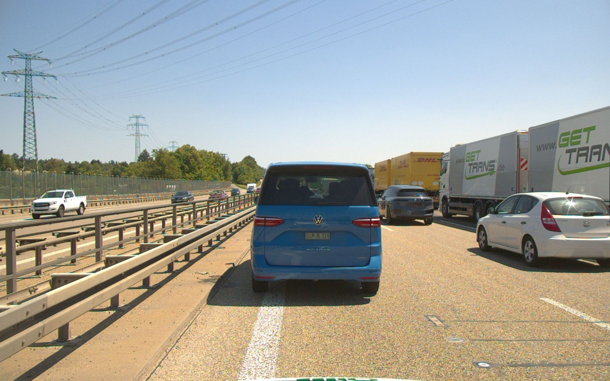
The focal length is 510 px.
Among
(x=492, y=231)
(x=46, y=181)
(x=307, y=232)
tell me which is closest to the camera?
(x=307, y=232)

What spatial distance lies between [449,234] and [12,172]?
3867cm

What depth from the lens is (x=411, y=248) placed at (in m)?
13.5

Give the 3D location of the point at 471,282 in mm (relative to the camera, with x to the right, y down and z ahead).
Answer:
(2704, 1515, 8622)

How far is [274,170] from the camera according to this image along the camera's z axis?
7005 millimetres

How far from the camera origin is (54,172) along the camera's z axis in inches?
1991

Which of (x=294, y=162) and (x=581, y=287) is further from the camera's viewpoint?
(x=581, y=287)

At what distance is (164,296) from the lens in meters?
6.93

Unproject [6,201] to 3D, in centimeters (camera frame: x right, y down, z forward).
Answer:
(-2465, 110, 4169)

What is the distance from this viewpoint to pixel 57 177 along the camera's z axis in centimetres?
5177

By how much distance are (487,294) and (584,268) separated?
386cm

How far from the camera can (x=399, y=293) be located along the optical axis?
24.4 ft

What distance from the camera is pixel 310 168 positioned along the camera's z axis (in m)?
6.96

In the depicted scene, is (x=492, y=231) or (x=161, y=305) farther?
(x=492, y=231)

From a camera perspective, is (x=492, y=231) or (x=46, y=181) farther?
(x=46, y=181)

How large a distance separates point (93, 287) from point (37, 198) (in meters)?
48.2

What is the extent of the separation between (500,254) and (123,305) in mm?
9247

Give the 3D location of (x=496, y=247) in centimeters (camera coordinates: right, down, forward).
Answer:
(453, 139, 1249)

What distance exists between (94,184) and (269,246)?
2330 inches

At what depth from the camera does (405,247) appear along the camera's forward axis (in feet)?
45.3

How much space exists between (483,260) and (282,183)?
18.5 feet

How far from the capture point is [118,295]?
4998 mm

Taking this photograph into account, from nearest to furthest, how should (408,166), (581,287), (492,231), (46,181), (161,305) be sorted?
(161,305)
(581,287)
(492,231)
(408,166)
(46,181)
